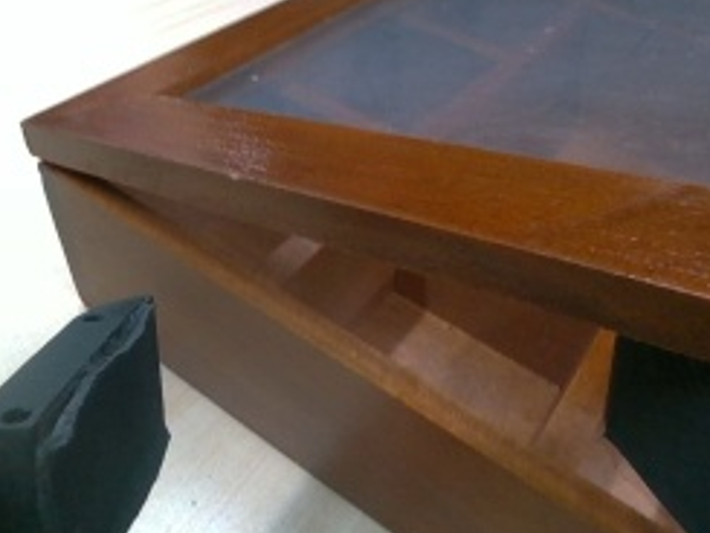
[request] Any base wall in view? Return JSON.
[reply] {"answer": true}
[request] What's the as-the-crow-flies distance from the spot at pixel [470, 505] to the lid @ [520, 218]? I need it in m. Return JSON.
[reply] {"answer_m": 0.065}
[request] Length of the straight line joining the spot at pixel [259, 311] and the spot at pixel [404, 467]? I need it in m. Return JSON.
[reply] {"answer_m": 0.043}
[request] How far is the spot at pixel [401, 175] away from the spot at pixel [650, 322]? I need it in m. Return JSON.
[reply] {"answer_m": 0.040}
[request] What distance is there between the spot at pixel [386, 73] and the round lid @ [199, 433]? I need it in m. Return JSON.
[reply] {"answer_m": null}
